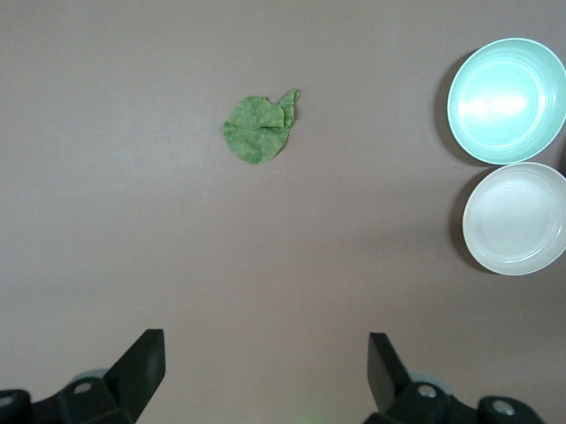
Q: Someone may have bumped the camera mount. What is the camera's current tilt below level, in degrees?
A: roughly 82°
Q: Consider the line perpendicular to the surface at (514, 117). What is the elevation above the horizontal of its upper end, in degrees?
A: roughly 88°
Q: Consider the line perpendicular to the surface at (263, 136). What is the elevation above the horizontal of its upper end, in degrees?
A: roughly 77°
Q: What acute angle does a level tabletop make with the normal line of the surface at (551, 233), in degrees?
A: roughly 70°
